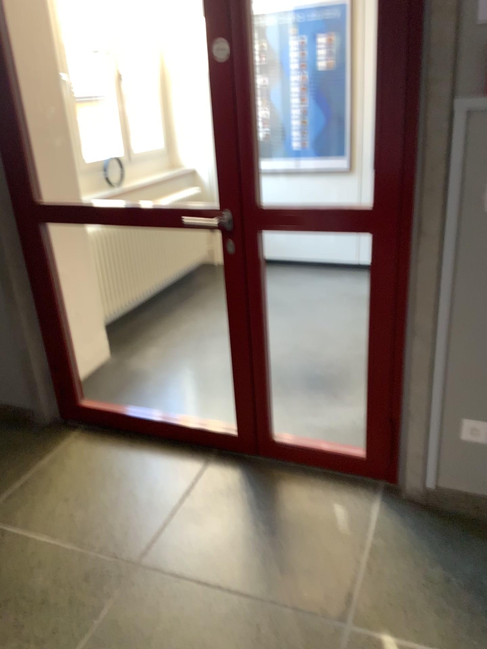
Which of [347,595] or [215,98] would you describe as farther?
[215,98]

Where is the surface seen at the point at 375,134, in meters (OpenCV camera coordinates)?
(0.41, -0.59, 1.69)

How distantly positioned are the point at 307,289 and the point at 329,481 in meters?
2.28

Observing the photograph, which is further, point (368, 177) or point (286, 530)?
point (286, 530)

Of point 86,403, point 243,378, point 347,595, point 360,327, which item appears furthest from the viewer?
point 360,327

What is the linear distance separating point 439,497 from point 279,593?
72 cm

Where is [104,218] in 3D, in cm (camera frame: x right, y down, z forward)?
(-53, -39, 204)

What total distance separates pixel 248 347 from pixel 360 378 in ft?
3.30

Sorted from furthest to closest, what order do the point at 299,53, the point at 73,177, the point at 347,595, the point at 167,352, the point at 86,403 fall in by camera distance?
the point at 299,53
the point at 167,352
the point at 73,177
the point at 86,403
the point at 347,595

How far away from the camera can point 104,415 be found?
265cm

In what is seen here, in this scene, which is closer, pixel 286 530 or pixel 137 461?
pixel 286 530

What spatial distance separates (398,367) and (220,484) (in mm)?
864

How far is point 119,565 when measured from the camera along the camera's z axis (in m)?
1.86

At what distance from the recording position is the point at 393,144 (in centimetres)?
169

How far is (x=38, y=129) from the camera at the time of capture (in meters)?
2.63

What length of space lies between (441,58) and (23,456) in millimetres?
2295

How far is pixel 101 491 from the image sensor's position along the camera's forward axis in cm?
222

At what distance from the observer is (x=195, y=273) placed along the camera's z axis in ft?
15.6

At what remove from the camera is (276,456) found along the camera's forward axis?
7.63ft

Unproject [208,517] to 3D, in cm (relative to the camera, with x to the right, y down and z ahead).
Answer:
(-14, 74, 205)

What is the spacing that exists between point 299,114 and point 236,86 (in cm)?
271

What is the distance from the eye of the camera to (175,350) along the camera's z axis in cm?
341

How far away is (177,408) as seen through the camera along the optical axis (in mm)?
2760
